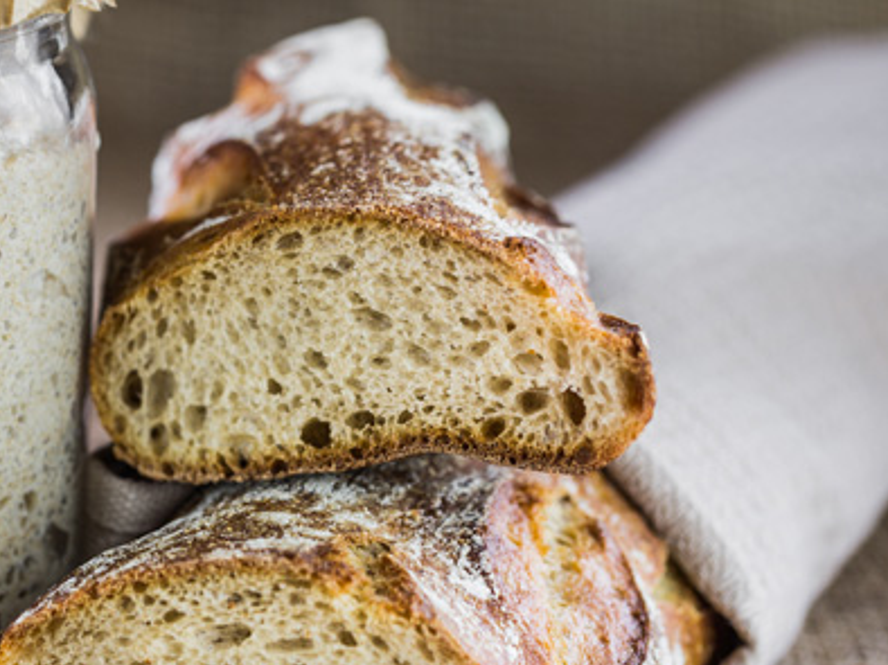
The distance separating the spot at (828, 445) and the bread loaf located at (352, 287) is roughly 12.5 centimetres.
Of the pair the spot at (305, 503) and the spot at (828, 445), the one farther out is the spot at (828, 445).
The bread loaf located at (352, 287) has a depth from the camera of 46.0 centimetres.
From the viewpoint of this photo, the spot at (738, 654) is 49.7 centimetres away.
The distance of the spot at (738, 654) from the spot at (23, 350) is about 13.4 centimetres.
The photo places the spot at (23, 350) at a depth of 46.6 centimetres.
